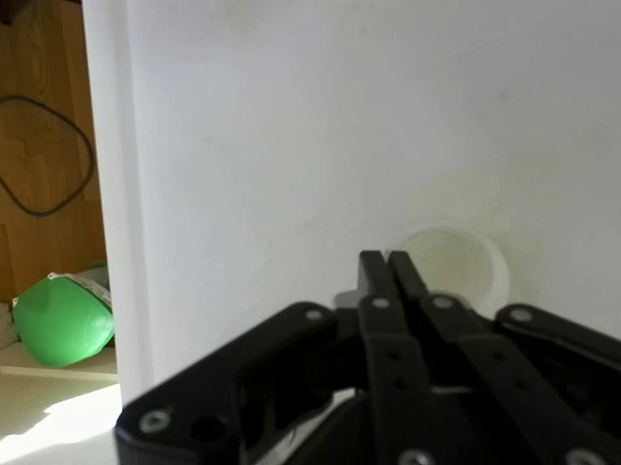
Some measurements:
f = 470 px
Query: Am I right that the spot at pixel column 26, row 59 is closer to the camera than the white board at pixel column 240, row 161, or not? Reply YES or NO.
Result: NO
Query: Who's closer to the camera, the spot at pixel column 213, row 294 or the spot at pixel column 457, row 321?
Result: the spot at pixel column 457, row 321
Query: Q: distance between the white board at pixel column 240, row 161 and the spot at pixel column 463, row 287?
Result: 10.7 cm
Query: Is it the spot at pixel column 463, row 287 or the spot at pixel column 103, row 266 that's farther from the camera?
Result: the spot at pixel column 103, row 266
